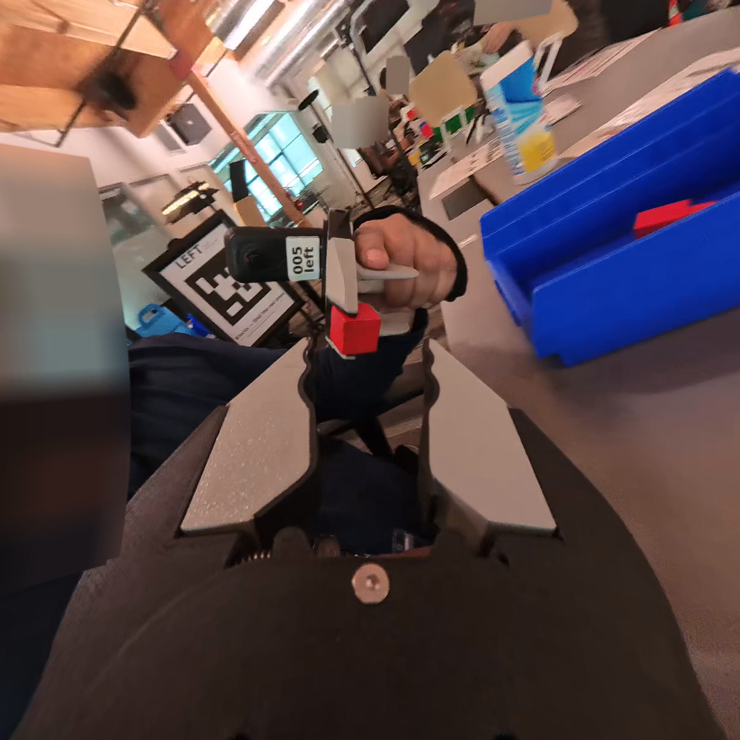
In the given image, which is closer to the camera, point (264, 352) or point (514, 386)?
point (514, 386)

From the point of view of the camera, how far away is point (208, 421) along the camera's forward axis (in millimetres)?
86

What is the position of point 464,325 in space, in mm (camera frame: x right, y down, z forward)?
(131, -61, 431)

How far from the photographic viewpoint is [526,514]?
64 mm

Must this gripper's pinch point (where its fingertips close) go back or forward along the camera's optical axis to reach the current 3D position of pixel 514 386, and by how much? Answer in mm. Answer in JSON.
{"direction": "forward", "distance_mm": 157}

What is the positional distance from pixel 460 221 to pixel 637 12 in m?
1.78

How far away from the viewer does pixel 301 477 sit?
71 millimetres

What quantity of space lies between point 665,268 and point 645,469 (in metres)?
0.14

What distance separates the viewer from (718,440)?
0.631 ft

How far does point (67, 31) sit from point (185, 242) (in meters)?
3.83

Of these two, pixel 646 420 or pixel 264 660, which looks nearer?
pixel 264 660

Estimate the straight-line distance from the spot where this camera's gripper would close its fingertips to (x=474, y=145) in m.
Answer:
1.45

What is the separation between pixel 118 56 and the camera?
363.7 centimetres

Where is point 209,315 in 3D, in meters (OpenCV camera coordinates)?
(-0.407, -0.138, 0.788)

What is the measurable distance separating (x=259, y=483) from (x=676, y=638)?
0.251ft

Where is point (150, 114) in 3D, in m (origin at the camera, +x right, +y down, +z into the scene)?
(-2.853, -3.325, 4.043)

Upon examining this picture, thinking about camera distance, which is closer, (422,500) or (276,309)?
(422,500)

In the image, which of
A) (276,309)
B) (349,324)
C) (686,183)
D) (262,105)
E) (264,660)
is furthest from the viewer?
(262,105)

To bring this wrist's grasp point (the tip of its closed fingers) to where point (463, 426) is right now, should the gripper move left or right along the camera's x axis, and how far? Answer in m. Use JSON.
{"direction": "right", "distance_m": 0.026}

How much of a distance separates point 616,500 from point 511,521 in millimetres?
197

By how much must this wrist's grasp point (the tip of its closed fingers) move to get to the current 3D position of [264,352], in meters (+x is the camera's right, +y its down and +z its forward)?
(-0.152, -0.011, 0.295)

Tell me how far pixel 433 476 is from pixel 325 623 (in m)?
0.04

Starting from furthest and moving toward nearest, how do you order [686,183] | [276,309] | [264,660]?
[276,309], [686,183], [264,660]

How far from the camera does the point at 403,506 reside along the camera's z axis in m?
0.36

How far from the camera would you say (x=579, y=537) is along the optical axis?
6.0 centimetres

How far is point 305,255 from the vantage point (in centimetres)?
28.1

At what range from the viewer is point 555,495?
0.07 meters
